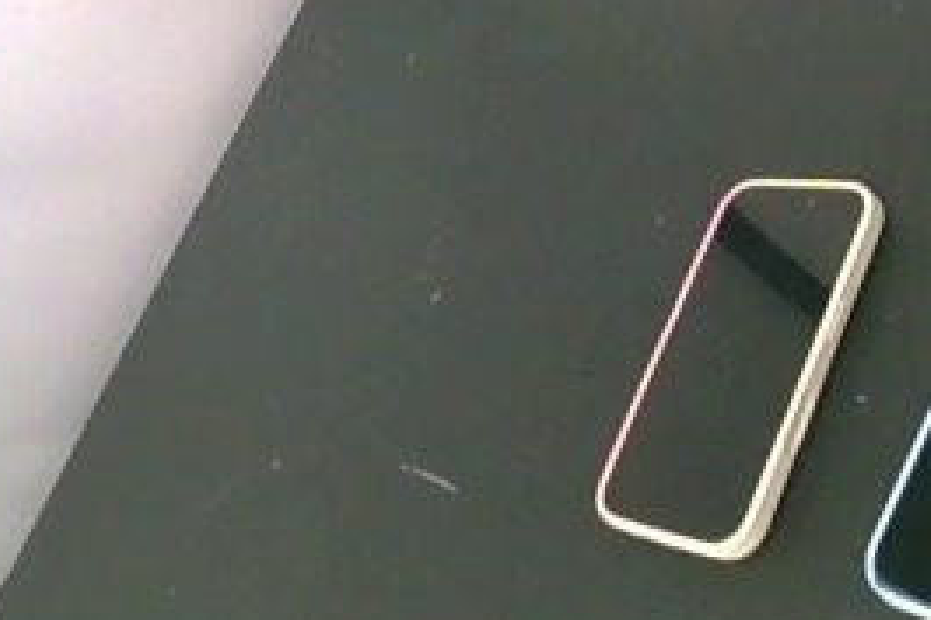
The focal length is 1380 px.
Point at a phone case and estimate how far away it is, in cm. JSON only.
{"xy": [757, 516], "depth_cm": 47.4}
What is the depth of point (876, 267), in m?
0.512
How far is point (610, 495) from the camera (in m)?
0.522
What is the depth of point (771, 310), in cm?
52.0
